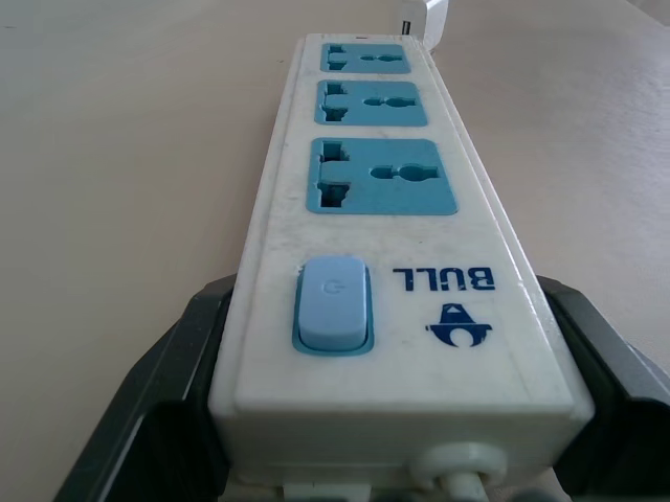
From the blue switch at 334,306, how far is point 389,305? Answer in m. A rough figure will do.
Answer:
Approximately 0.01 meters
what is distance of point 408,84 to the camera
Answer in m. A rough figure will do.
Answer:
Approximately 0.14 meters
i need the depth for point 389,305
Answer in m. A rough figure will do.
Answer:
Approximately 0.07 meters
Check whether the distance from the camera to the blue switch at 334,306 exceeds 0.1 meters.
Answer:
No
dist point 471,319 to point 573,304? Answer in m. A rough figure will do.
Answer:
Approximately 0.02 meters
